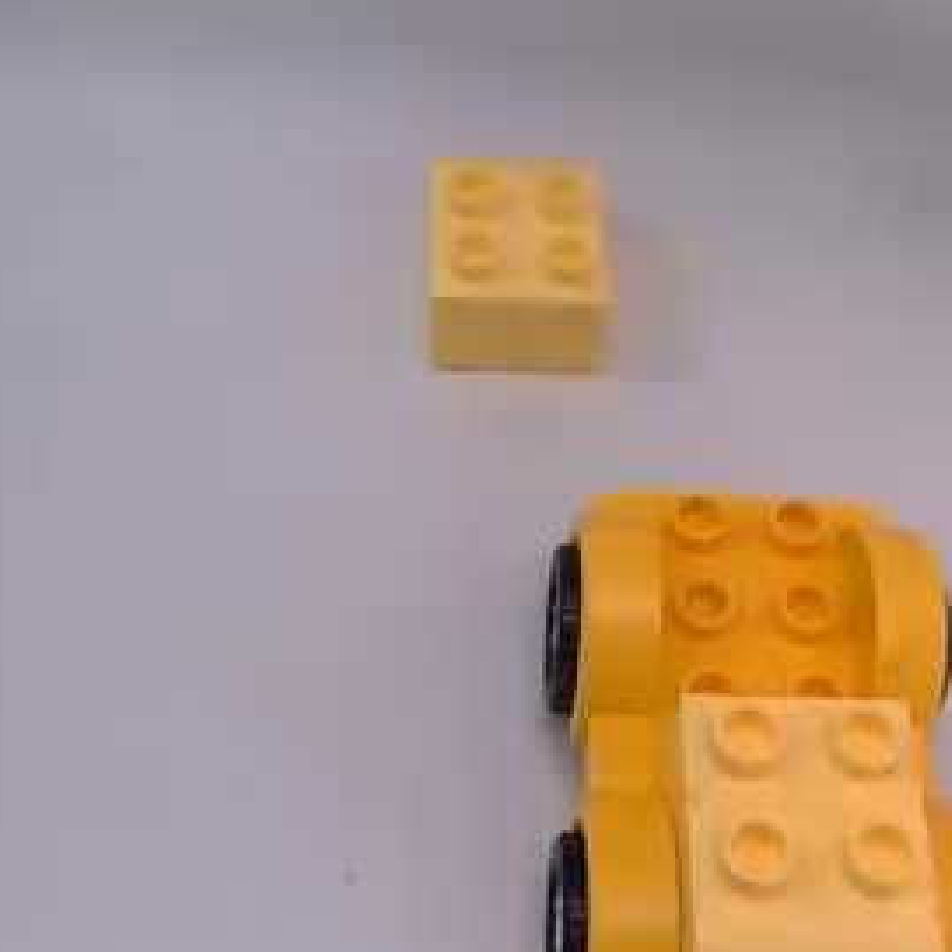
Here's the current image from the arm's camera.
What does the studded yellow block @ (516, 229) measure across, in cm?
Around 3.1cm

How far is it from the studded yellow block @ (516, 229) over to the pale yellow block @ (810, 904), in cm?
Around 14.0cm

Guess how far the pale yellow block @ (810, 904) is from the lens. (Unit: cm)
Around 16.8cm

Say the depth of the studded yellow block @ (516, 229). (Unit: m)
Around 0.248m

